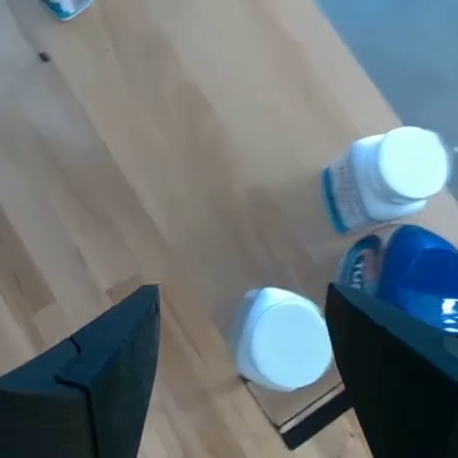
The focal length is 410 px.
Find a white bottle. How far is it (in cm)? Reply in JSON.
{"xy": [389, 173], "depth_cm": 20.8}
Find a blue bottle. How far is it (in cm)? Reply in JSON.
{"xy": [426, 274], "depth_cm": 19.5}
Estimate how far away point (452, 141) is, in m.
1.433
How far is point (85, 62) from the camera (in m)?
0.293
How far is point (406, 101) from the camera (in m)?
1.444
